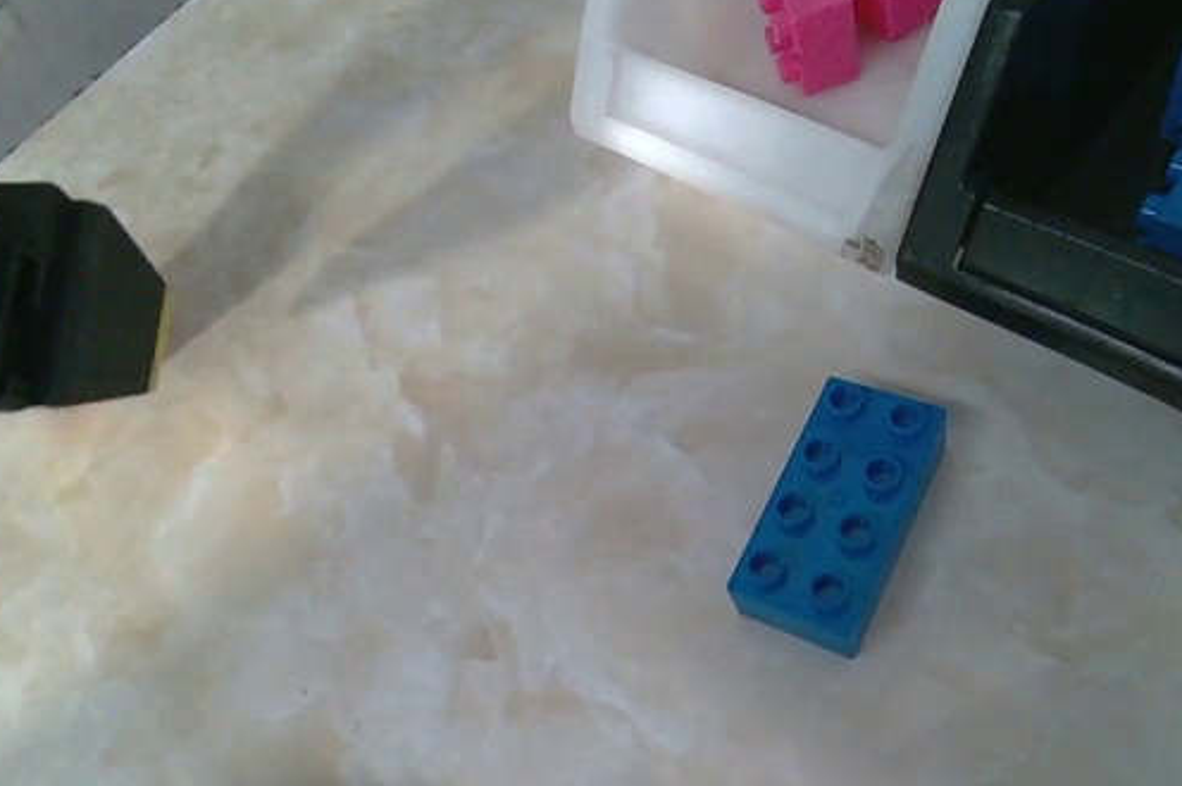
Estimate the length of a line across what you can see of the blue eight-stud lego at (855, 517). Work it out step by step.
True size ≈ 3.4 cm
Edges: (776, 482), (907, 540)
Size in the image = √((907 − 776)² + (540 − 482)²) = 143 px
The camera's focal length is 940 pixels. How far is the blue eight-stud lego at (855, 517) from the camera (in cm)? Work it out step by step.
Depth = focal length × true size ÷ size in the image = 940 × 3.4 ÷ 143 = 22.3 cm
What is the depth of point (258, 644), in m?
0.275
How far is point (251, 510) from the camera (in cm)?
29.8
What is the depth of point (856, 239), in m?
0.245
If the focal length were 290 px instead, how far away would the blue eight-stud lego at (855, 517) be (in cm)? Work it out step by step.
Depth = focal length × true size ÷ size in the image = 290 × 3.4 ÷ 143 = 6.9 cm
